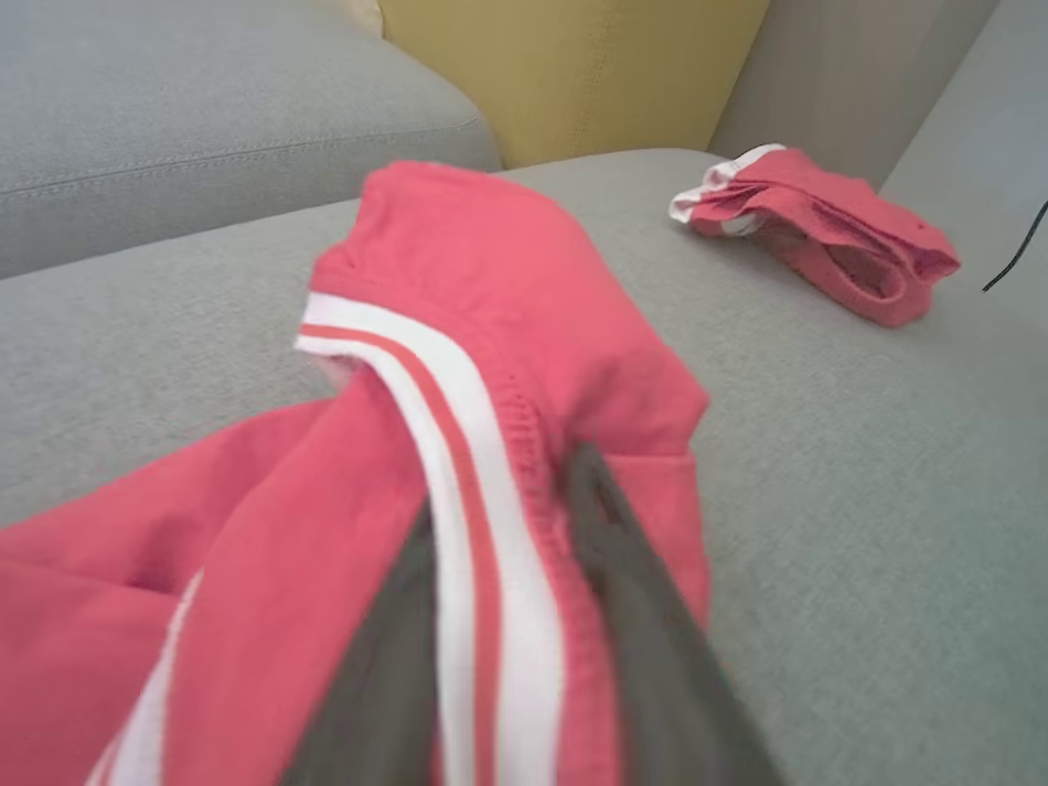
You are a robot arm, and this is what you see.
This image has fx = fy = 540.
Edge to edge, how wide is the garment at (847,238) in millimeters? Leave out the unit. 63
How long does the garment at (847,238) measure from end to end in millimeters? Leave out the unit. 146
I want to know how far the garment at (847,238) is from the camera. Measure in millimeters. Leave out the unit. 303
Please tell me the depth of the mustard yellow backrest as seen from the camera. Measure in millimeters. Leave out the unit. 550
